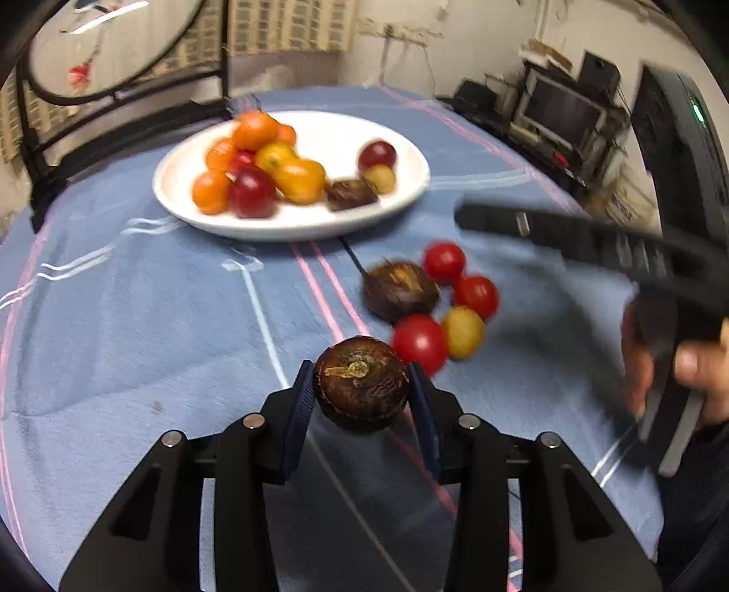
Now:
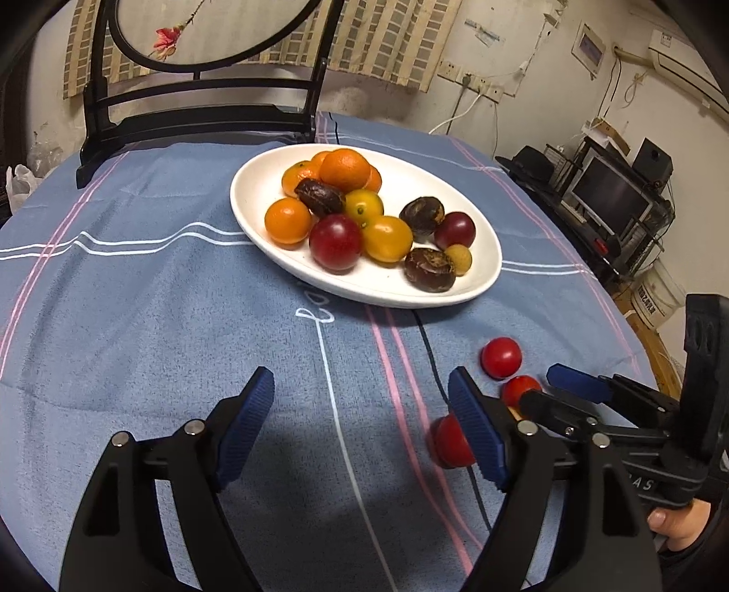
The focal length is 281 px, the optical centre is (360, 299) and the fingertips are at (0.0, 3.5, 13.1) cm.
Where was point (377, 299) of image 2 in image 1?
[297, 234]
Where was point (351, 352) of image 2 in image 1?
[280, 288]
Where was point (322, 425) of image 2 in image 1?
[256, 360]
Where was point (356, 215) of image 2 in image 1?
[269, 167]
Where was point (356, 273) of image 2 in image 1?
[276, 217]
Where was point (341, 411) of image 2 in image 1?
[274, 344]
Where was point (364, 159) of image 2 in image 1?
[271, 118]
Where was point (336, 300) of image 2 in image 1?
[261, 246]
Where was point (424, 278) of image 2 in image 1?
[345, 204]
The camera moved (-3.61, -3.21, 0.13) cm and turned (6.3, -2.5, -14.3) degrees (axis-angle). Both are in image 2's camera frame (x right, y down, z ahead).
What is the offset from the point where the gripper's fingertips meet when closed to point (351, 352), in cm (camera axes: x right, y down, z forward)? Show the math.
In image 1: (280, 288)
Lens distortion: small
Without the rotation = (280, 288) rotated by (-6.3, 2.5, 14.3) degrees = (294, 301)
Parallax in x = 294 − 351 = -57 px
Pixels from centre = 294 − 360 = -66 px
Depth = (focal length × move right − pixels from centre × move ahead) ÷ parallax = (281 × (-3.61) − (-66) × 0.13) ÷ (-57) = (-1014.41 − (-8.58)) ÷ (-57) = -1005.83 ÷ (-57) = 17.6 cm
Right of the camera = (x − centre x) × depth ÷ focal length = (351 − 360) × 17.6 ÷ 281 = -0.6 cm
Down from the camera = (y − centre y) × depth ÷ focal length = (352 − 299) × 17.6 ÷ 281 = 3.3 cm
From the fingertips = (right, down, depth) − fingertips = (-0.6, 3.3, 17.6) − (0.0, 3.5, 13.1) = (-0.6, -0.2, 4.5) cm
If I closed now, would that point be between the fingertips? no
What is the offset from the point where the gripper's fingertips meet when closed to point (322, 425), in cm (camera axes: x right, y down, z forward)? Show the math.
In image 1: (256, 360)
Lens distortion: small
Without the rotation = (256, 360) rotated by (-6.3, 2.5, 14.3) degrees = (252, 365)
Parallax in x = 252 − 322 = -70 px
Pixels from centre = 252 − 360 = -108 px
Depth = (focal length × move right − pixels from centre × move ahead) ÷ parallax = (281 × (-3.61) − (-108) × 0.13) ÷ (-70) = (-1014.41 − (-14.04)) ÷ (-70) = -1000.37 ÷ (-70) = 14.3 cm
Right of the camera ≈ -2.1 cm
Down from the camera ≈ 6.9 cm
From the fingertips = (right, down, depth) − fingertips = (-2.1, 6.9, 14.3) − (0.0, 3.5, 13.1) = (-2.1, 3.4, 1.2) cm
If I closed now, would that point be between the fingertips? no
